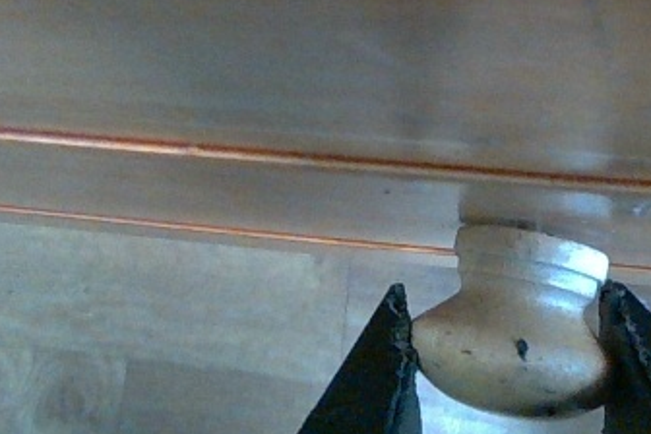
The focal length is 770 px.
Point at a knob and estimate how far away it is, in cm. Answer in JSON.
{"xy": [522, 283], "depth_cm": 8.5}
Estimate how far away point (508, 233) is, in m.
0.088
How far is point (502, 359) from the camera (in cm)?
8.1
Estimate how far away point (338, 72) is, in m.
0.064
